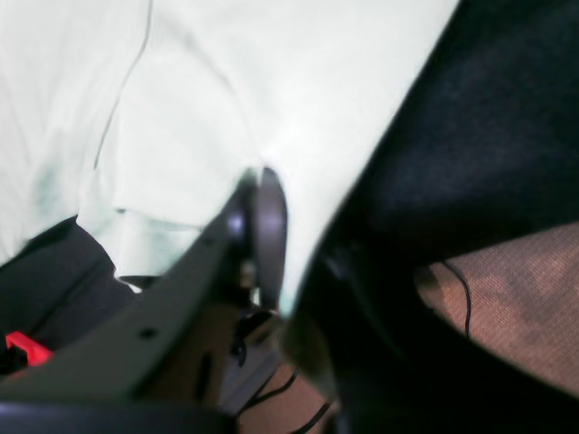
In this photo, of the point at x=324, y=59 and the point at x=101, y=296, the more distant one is the point at x=101, y=296.
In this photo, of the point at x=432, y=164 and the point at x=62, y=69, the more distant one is the point at x=62, y=69.
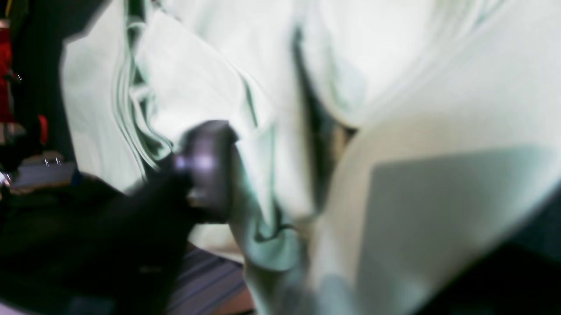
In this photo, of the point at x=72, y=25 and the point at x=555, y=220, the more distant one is the point at x=72, y=25.
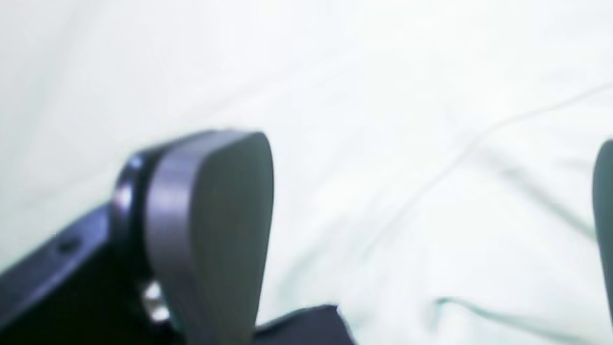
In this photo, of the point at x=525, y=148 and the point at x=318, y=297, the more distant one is the point at x=318, y=297.
